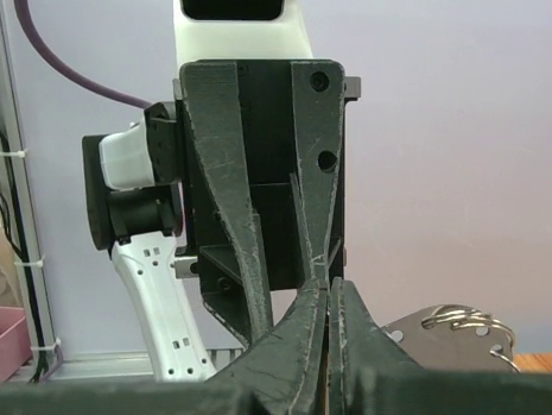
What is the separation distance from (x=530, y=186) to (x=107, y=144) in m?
0.64

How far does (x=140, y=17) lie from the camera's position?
2.240 ft

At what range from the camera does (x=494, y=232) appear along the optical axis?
81.2 centimetres

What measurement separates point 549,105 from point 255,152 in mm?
703

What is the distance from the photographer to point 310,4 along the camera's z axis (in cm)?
69.1

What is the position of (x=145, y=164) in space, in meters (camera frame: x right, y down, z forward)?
(-0.113, -0.037, 0.465)

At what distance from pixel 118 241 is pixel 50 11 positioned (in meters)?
0.33

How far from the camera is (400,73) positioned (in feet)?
2.38

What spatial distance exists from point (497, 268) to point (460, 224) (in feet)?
0.38

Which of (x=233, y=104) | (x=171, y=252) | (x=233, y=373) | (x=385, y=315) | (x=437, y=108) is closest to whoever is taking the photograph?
(x=233, y=373)

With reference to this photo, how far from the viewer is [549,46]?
28.50 inches

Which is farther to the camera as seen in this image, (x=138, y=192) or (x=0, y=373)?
(x=0, y=373)

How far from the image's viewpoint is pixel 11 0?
25.94 inches

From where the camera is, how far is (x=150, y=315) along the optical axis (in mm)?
524

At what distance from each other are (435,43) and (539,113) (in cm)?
20.4

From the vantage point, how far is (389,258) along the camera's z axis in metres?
0.81

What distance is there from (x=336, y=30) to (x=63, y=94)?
0.37 metres

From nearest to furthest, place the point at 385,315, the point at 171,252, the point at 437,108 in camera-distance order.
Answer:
1. the point at 171,252
2. the point at 437,108
3. the point at 385,315

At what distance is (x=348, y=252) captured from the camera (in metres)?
0.80

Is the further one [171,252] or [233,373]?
[171,252]

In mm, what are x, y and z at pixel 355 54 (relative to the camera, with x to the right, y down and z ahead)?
(113, -213, 713)

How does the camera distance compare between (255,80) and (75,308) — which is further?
(75,308)

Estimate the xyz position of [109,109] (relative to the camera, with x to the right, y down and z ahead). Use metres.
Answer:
(-0.217, -0.128, 0.707)
